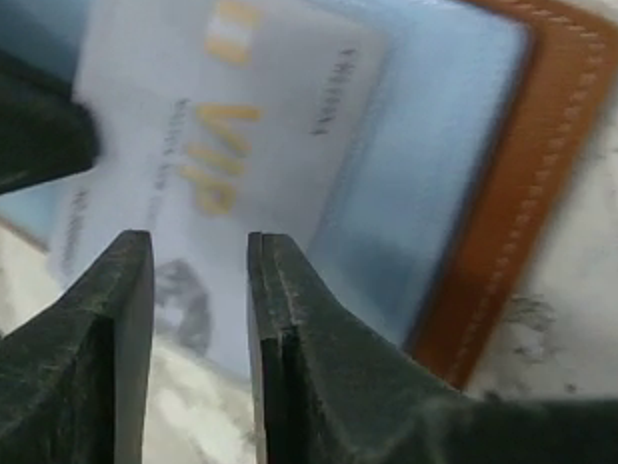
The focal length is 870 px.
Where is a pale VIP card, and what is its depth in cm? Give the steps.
Pixel: (227, 75)
Endpoints: (94, 115), (324, 208)
Span in the image = sqrt((324 - 94)**2 + (208 - 115)**2) = 248 px
Real span ~ 5.1 cm
Depth = focal length * real span / span in the image = 870 * 5.1 / 248 = 17.9 cm
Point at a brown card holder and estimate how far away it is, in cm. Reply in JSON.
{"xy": [581, 45], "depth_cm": 13.8}
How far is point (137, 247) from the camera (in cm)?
13.4
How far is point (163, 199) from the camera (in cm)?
17.9
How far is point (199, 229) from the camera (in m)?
0.18
